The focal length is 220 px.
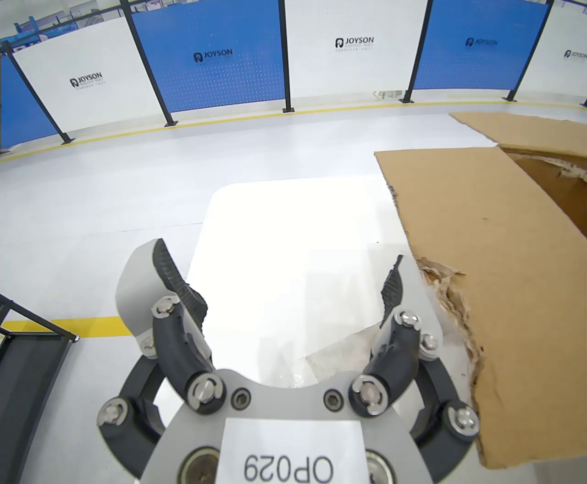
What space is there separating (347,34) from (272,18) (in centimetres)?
75.5

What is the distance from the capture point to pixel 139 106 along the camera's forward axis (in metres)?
2.435

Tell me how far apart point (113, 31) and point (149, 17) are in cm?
40.5

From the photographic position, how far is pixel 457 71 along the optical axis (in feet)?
7.583

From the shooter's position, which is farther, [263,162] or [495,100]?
[495,100]

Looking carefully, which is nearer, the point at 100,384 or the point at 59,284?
the point at 100,384

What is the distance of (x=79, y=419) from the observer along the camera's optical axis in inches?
30.95

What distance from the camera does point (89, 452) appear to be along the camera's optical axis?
2.343ft

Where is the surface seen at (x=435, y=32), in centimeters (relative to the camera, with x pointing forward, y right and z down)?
(203.8, 155.3, -221.2)

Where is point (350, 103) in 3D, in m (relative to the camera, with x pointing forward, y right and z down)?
(2.583, 0.789, -1.729)

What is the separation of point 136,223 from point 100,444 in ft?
4.041

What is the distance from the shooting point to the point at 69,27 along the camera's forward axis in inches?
72.03

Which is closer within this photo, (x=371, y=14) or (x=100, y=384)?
(x=100, y=384)

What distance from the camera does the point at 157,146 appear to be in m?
2.212

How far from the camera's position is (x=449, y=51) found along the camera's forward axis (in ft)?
7.093

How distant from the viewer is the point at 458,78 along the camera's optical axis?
93.41 inches

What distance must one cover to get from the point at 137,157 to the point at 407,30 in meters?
2.984

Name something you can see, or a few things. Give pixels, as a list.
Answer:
- white table (284, 219)
